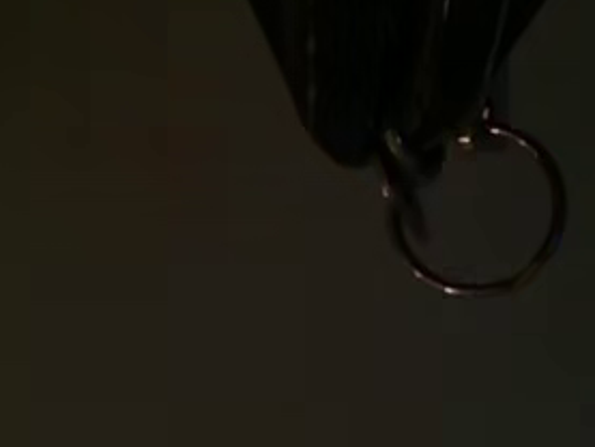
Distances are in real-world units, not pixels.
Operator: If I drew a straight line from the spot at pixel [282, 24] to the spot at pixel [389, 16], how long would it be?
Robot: around 1.0 cm
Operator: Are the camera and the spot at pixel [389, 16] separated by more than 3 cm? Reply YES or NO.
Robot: YES
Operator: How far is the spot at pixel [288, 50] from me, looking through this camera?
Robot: around 8.5 cm
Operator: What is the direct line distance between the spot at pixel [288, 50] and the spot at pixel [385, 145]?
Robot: around 1.9 cm
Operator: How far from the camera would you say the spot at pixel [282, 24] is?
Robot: around 8.1 cm
